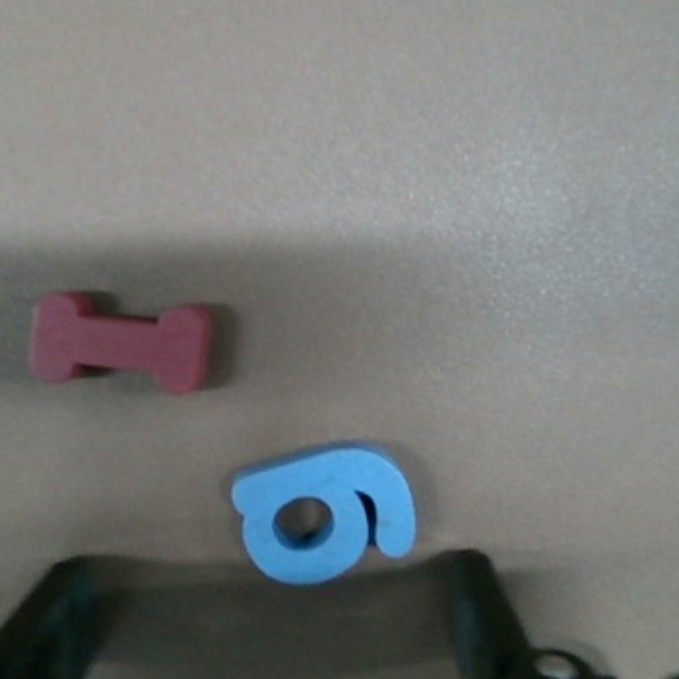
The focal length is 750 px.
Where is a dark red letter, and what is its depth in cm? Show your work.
Pixel: (123, 340)
Endpoints: (31, 333), (209, 351)
Span in pixels = sqrt((209 - 31)^2 + (351 - 333)^2) = 179 px
Real span: about 3.3 cm
Depth = focal length * real span / span in pixels = 750 * 3.3 / 179 = 13.8 cm
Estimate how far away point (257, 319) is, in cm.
14.9
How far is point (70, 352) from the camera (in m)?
0.140
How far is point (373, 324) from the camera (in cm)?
14.9
